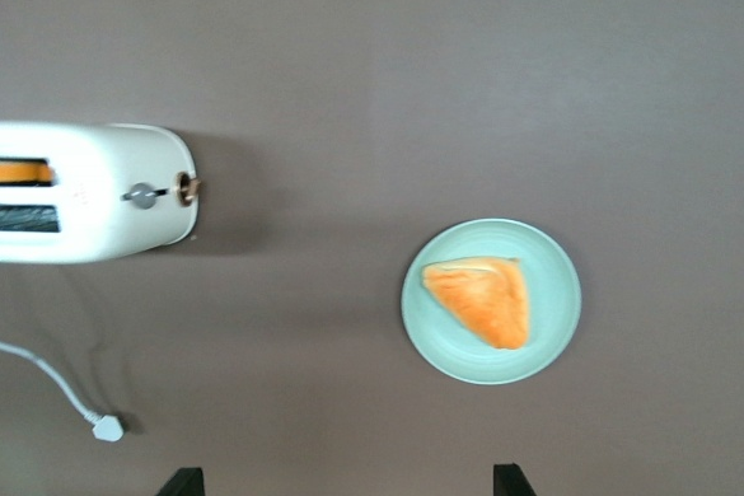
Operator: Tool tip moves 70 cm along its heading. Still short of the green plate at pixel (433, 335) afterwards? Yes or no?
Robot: no
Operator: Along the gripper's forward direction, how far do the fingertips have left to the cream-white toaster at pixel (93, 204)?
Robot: 296 mm
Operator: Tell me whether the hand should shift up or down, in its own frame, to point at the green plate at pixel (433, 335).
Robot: down
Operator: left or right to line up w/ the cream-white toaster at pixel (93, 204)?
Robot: left
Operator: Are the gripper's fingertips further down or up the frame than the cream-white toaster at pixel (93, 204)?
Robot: down
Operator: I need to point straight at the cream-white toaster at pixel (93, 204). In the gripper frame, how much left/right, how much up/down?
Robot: left by 254 mm / up by 97 mm
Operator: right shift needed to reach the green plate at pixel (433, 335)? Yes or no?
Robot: yes
